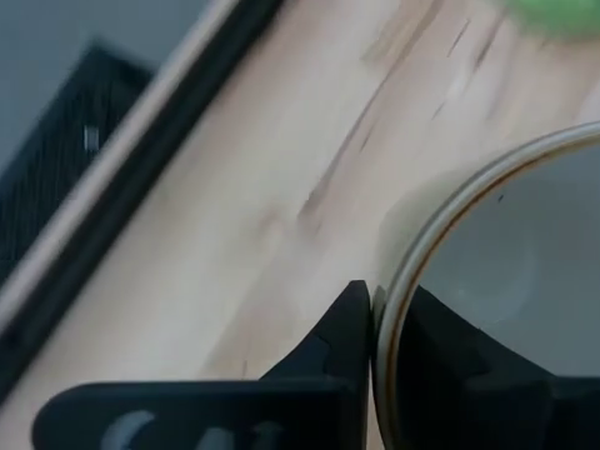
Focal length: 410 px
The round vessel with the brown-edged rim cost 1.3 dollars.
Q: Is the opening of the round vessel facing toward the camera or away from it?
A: Its opening is facing toward the camera.
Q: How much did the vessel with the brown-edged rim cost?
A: 1.3 dollars
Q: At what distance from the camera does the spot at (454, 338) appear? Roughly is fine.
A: 7 cm
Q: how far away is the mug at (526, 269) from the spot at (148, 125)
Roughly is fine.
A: 25 cm
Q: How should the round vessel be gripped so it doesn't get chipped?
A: Gently, with light, even pressure.
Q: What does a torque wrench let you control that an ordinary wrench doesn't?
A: It lets you control how much turning force is applied to a bolt or nut.
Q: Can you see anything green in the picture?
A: Yes, there is something green in the top right corner.
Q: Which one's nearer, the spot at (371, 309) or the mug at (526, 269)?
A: the spot at (371, 309)
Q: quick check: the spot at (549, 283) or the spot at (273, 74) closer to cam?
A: the spot at (549, 283)
